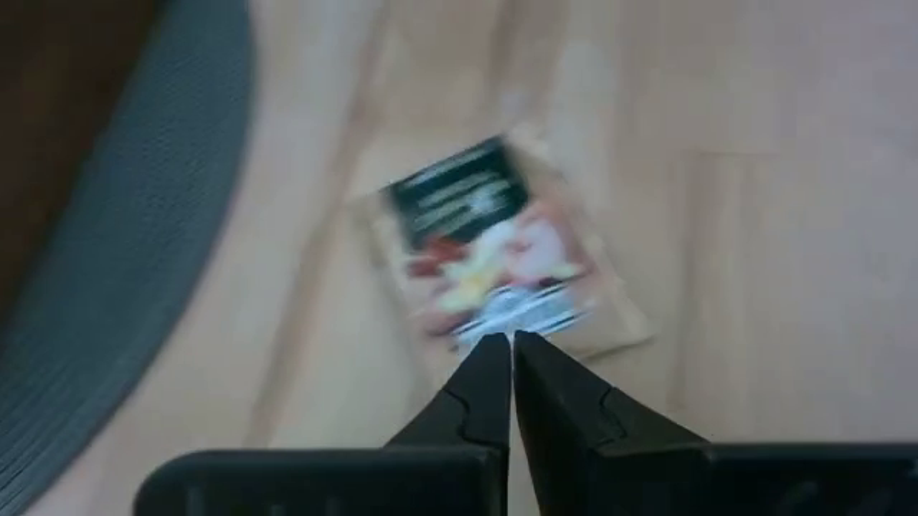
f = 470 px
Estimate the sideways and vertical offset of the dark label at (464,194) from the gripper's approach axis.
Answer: 1.0 cm to the left; 2.5 cm up
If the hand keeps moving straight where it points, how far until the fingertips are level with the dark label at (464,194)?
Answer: 4.9 cm
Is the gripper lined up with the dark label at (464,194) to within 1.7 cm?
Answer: no
